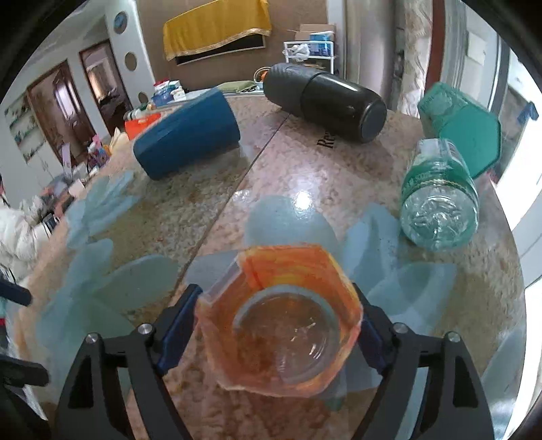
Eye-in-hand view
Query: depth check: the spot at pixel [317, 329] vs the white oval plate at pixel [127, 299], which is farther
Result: Not in frame.
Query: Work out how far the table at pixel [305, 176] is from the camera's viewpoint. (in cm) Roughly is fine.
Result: 19
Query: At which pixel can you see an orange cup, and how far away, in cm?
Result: [281, 324], 11 cm
